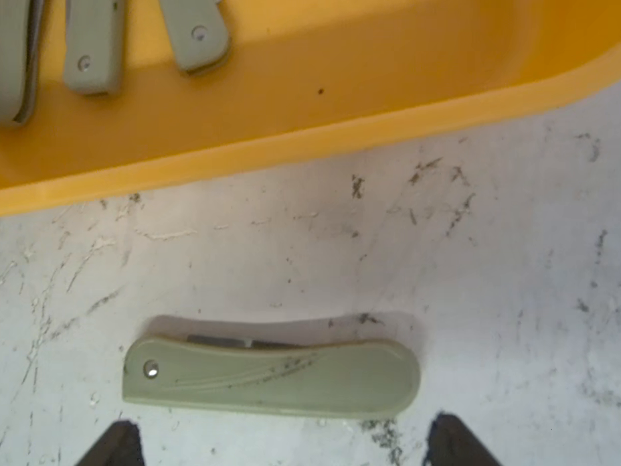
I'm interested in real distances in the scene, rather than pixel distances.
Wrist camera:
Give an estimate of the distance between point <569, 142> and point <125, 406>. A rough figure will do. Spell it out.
Eighteen centimetres.
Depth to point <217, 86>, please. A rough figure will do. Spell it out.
Seventeen centimetres.
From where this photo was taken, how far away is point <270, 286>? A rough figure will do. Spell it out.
Seventeen centimetres.
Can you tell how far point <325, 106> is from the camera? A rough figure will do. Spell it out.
Sixteen centimetres.
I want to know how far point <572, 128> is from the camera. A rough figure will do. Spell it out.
Sixteen centimetres.
